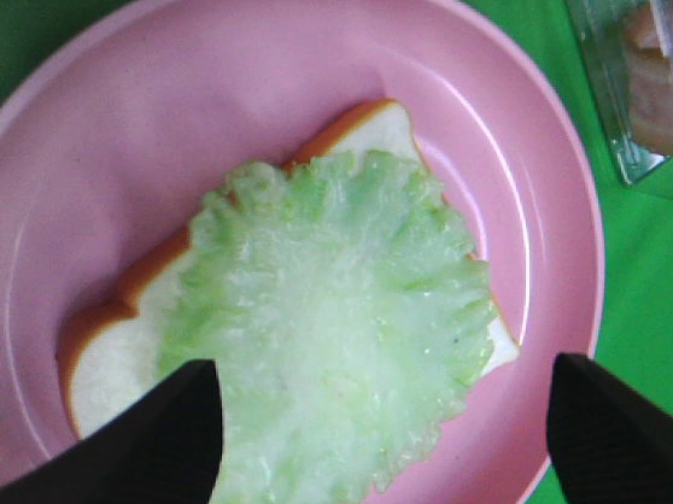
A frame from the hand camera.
Aligning the TCP with the bread slice at column 111, row 341 requires a shift to the left.
The gripper's remaining advance to be level with the bread slice at column 111, row 341 is four centimetres.
